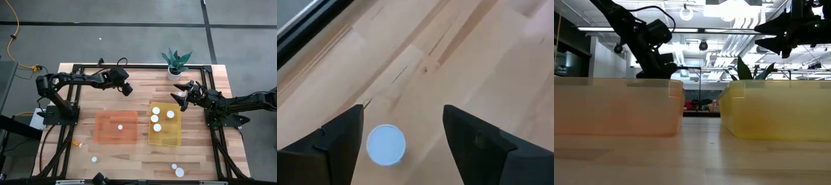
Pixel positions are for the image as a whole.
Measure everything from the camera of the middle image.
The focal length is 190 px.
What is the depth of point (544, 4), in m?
0.223
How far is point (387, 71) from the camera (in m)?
0.209
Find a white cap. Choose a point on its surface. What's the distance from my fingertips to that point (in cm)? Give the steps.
Where the fingertips would meet: pixel (407, 114), depth ≈ 11.0 cm
White cap: pixel (386, 144), depth ≈ 12.5 cm
Forward = object depth − fingertip depth = 12.5 − 11.0 = 1.5 cm
Right of the fingertips ≈ -1.2 cm
Down from the fingertips ≈ 2.3 cm
Straight-line distance = √(forward² + right² + down²) = √(1.5² + (-1.2)² + 2.3²) = 3.0 cm
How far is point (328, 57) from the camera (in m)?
0.220
